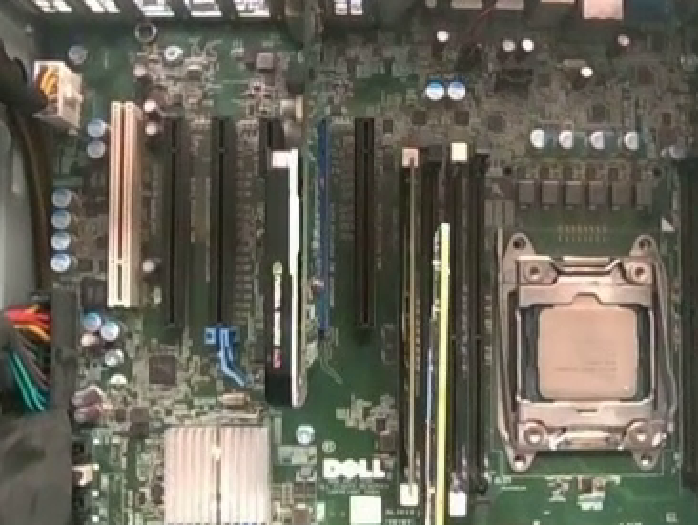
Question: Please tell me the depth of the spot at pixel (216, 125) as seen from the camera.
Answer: 32.3 centimetres from the camera.

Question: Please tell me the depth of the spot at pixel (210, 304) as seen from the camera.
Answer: 32.3 centimetres from the camera.

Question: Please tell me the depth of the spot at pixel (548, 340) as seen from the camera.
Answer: 31.9 centimetres from the camera.

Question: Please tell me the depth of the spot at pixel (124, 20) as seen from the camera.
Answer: 33.2 centimetres from the camera.

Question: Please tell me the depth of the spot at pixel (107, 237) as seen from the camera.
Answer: 33.0 centimetres from the camera.

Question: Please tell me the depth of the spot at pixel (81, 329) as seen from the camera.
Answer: 32.4 centimetres from the camera.

